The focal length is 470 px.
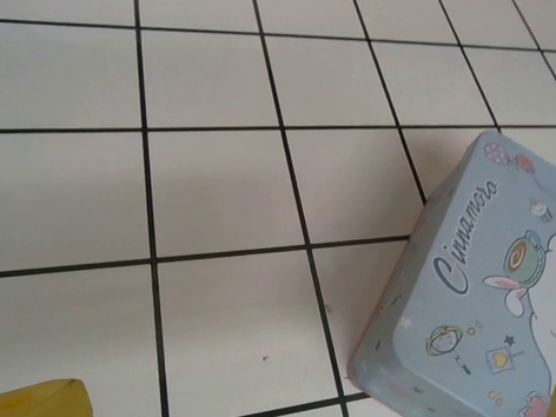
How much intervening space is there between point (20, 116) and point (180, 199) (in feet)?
0.39

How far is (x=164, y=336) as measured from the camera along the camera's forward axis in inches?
10.57

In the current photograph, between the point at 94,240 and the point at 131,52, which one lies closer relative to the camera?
the point at 94,240

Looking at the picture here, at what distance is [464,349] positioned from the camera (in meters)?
0.22

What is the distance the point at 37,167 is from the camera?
307 mm

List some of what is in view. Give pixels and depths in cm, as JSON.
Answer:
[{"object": "pastel blue tin", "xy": [516, 324], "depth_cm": 22.7}]

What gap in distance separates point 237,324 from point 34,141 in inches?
7.02

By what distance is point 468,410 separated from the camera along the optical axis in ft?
0.68

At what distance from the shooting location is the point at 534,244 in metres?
0.26

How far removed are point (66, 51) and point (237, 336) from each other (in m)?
0.24

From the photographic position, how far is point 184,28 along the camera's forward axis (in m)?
0.39

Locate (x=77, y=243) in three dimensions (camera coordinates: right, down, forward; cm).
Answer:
(-12.0, 2.1, 28.7)

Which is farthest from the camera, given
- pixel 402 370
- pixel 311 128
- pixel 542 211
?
pixel 311 128

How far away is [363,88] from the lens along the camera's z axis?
39.8cm

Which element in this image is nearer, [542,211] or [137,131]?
[542,211]

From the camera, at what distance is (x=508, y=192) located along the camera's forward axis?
270 mm

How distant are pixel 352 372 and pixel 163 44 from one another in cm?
28.5

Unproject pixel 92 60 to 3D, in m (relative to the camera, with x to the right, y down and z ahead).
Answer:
(-0.136, -0.108, 0.358)
